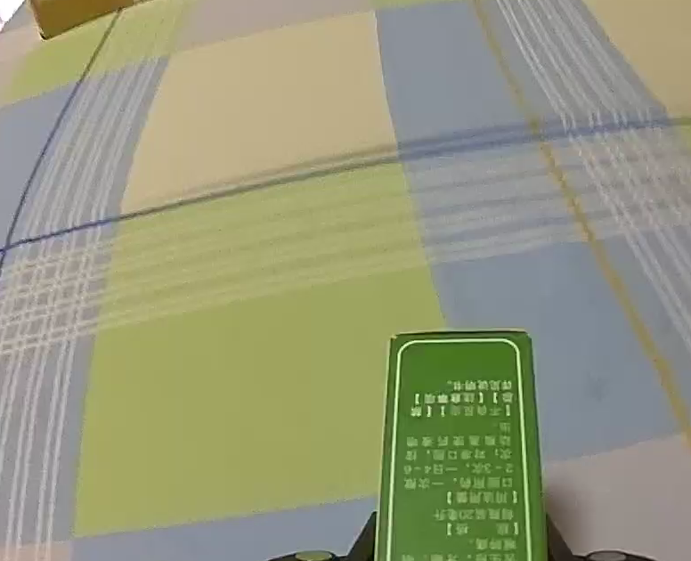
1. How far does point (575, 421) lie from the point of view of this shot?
The distance between the lens and point (575, 421) is 20.9 centimetres.
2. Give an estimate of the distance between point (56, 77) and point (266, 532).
The segment joining point (56, 77) and point (266, 532) has a length of 40.8 centimetres.
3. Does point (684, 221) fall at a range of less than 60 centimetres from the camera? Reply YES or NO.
YES
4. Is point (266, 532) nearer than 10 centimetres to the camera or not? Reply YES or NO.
NO
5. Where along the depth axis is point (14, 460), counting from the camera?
The z-distance from the camera to point (14, 460) is 23.8 centimetres.
